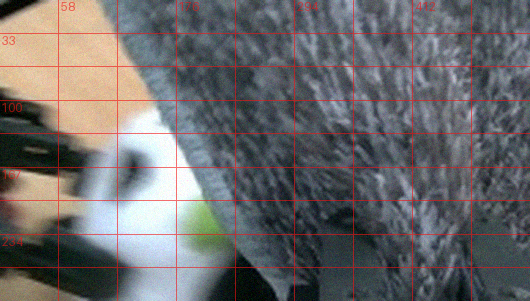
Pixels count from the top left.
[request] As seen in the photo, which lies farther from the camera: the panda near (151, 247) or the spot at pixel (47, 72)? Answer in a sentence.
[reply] Given the panda near (151, 247) and the spot at pixel (47, 72), the farther one from the lens is the spot at pixel (47, 72).
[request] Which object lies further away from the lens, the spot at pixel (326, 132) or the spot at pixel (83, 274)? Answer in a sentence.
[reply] Of the spot at pixel (326, 132) and the spot at pixel (83, 274), the one sitting further away is the spot at pixel (83, 274).
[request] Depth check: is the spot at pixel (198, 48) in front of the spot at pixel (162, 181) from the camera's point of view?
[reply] Yes
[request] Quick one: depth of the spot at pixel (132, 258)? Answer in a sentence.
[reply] Seen from the camera, the spot at pixel (132, 258) lies at a depth of 250 millimetres.
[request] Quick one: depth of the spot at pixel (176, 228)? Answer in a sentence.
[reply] From where the picture was taken, the spot at pixel (176, 228) is about 243 millimetres away.
